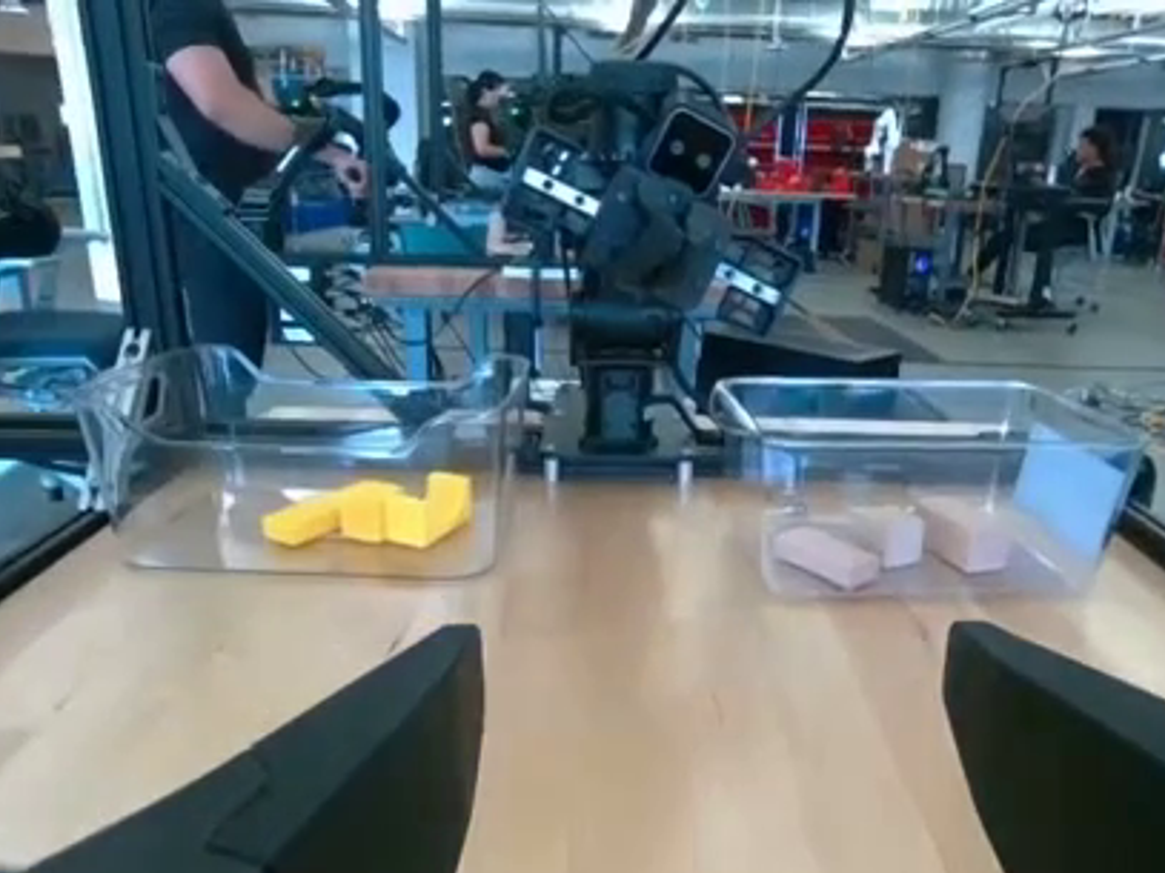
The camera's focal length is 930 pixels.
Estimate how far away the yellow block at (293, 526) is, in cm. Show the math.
Physical span ≈ 4.0 cm
Opposite edges: (269, 537), (332, 510)
Span in the image = sqrt((332 - 269)^2 + (537 - 510)^2) = 69 px
Depth = focal length * physical span / span in the image = 930 * 4.0 / 69 = 53.9 cm
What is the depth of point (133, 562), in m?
0.55
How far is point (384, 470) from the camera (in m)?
0.56
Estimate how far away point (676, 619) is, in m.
0.52
